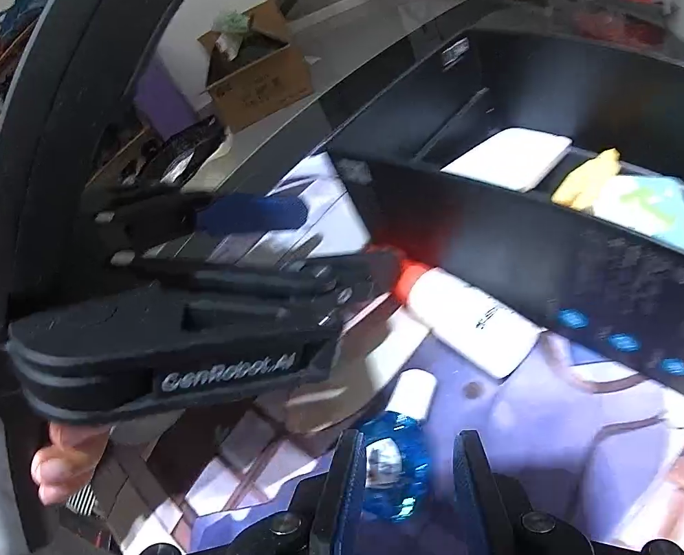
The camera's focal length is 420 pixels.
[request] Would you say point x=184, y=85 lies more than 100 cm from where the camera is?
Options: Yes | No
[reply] Yes
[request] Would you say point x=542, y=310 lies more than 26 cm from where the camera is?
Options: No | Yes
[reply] No
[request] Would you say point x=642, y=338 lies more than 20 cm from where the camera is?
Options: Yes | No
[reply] No
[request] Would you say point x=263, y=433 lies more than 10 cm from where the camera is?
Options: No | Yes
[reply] Yes
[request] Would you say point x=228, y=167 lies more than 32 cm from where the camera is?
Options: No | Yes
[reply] Yes
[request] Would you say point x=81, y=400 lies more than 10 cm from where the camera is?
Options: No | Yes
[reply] No
